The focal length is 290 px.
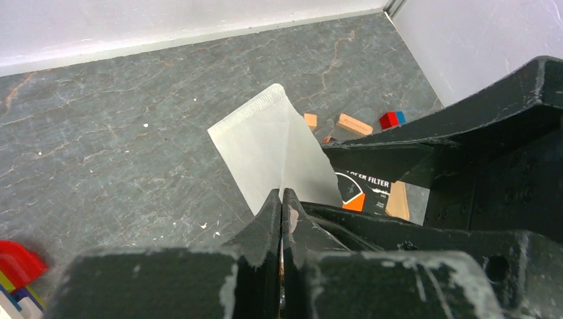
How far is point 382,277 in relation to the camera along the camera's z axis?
0.031 m

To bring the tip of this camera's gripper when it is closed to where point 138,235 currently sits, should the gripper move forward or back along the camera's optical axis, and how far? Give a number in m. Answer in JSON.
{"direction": "forward", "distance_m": 0.289}

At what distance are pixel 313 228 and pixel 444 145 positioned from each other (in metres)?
0.073

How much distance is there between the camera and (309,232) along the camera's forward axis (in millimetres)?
89

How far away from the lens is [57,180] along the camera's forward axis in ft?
1.431

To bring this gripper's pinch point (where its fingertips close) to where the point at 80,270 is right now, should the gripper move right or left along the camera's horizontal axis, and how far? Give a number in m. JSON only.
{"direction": "left", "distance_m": 0.021}

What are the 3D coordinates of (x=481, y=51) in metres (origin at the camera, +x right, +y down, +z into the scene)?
(0.421, -0.235, 0.614)

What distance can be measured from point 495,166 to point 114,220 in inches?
18.97

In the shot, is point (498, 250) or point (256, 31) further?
point (256, 31)

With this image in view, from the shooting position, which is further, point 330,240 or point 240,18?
point 240,18

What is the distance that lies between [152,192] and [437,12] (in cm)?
73.2

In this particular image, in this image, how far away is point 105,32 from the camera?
1.655ft

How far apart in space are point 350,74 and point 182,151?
40.0 cm

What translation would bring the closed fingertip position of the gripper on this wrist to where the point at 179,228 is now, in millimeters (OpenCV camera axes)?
(-167, 89, 306)

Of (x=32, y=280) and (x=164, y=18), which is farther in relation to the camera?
(x=164, y=18)

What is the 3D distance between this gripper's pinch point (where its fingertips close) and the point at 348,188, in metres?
0.355

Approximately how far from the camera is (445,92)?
706mm

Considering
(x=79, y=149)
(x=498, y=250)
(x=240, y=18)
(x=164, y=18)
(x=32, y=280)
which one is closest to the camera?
(x=498, y=250)

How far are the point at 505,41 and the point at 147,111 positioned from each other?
70.4 cm

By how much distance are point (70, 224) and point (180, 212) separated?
6.11 inches

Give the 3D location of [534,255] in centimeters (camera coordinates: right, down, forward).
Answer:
(6.3, 2.4, 7.2)

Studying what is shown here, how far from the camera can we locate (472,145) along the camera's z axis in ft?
0.383

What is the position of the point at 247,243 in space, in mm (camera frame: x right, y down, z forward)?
(-11, 23, 80)

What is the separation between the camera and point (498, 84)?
107 millimetres

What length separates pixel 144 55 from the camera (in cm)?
53.9

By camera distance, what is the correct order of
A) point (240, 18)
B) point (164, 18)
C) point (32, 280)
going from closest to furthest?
1. point (32, 280)
2. point (164, 18)
3. point (240, 18)

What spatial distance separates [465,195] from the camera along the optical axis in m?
0.135
